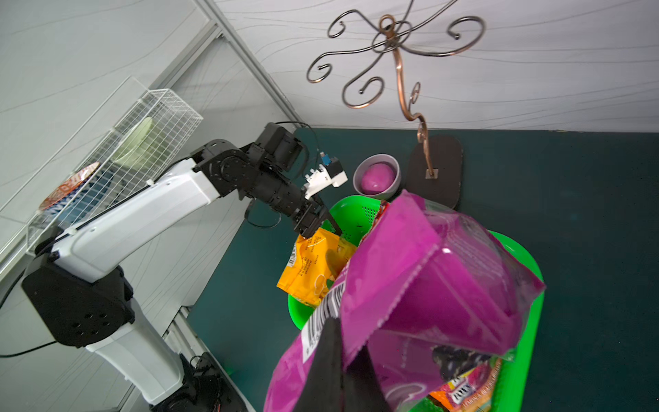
Prompt: Let me know the depth of the surface at 609,97. Round it.
Response: ~40 centimeters

Prompt: Next: depth of the surface at 84,18 minus depth of the surface at 595,157. Round it.
Response: ~8 centimeters

Prompt: Taking depth into account, what's the distance between the surface at 136,351 and the surface at 595,157? Round it.
Response: ~84 centimeters

Prompt: Tell me the distance from the viewpoint to the surface at 597,95. Round it.
Response: ~40 centimeters

Prompt: Camera distance of the surface at 136,351? Round it.
Response: ~35 centimeters

Prompt: whether the surface at 579,267 is farther from the viewer than the surface at 224,388
Response: no

